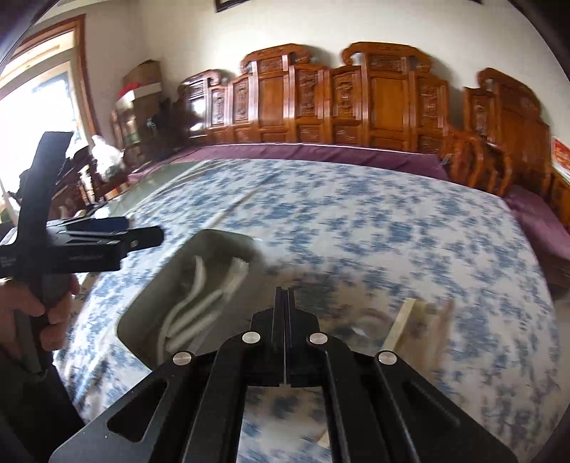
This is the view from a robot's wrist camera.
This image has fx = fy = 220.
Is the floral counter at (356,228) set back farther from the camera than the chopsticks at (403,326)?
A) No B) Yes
B
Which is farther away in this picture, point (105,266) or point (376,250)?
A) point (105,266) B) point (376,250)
B
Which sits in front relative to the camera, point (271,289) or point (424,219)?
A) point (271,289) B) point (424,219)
A
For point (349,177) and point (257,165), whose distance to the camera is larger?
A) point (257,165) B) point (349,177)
A
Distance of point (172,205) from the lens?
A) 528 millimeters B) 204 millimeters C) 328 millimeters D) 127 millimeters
A
